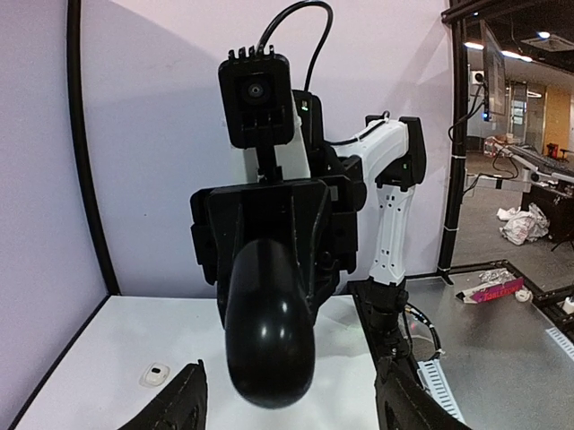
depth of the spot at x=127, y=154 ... 0.742m
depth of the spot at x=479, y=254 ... 2.344m
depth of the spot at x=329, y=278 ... 0.184m
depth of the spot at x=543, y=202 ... 2.441m
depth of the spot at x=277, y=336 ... 0.073m
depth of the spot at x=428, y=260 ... 0.833m
